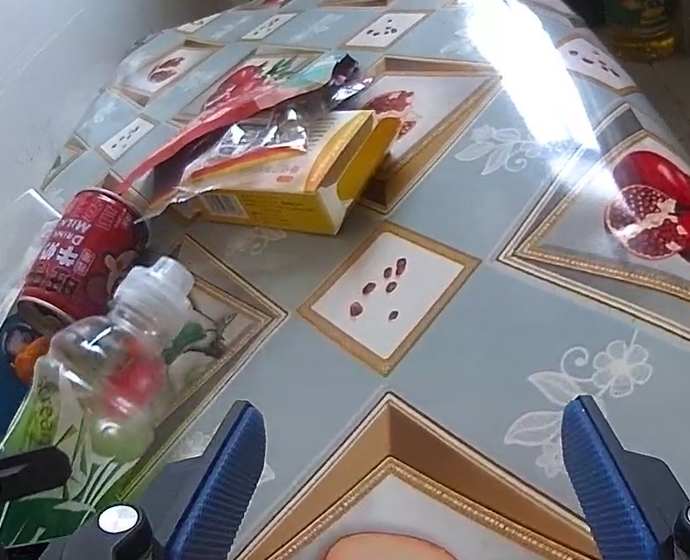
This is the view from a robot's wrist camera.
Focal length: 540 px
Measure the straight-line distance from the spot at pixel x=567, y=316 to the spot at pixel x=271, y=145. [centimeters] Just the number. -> 18.1
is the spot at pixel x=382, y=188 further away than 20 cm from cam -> Yep
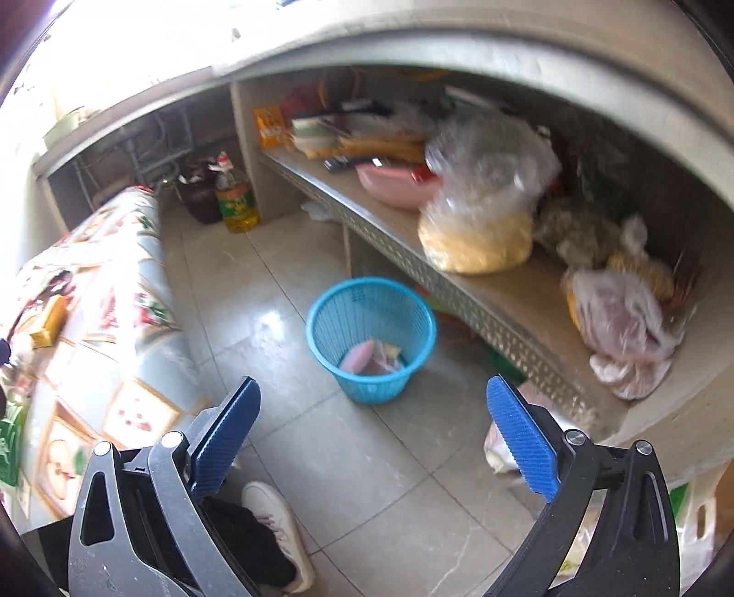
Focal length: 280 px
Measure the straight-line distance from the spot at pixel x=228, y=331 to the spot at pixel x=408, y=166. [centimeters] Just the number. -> 68.5
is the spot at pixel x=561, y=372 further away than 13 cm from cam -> Yep
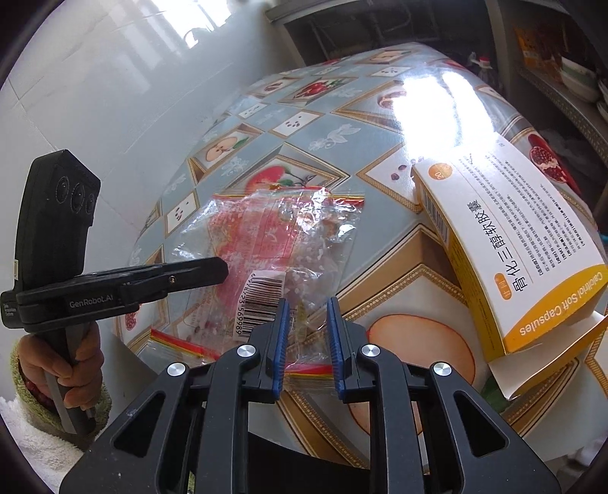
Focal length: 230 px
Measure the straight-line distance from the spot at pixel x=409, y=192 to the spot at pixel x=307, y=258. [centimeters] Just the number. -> 8.8
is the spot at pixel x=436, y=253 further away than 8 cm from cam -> Yep
